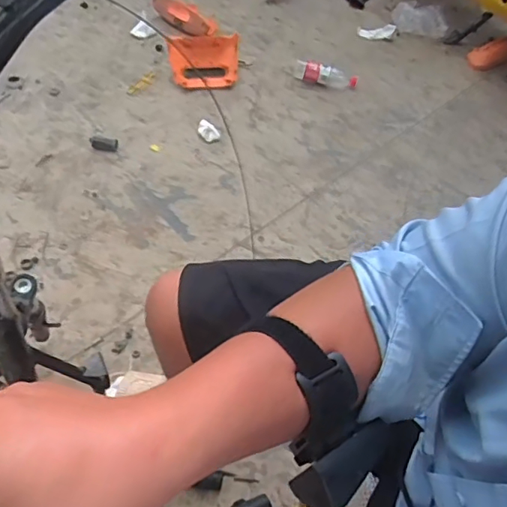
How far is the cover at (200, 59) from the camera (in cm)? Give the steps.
Endpoints: (168, 61), (238, 61)
True span: about 24.2 cm
Span in pixels = 238 - 168 = 70 px
Focal length: about 510 px
Depth = focal length * true span / span in pixels = 510 * 24.2 / 70 = 176.3 cm
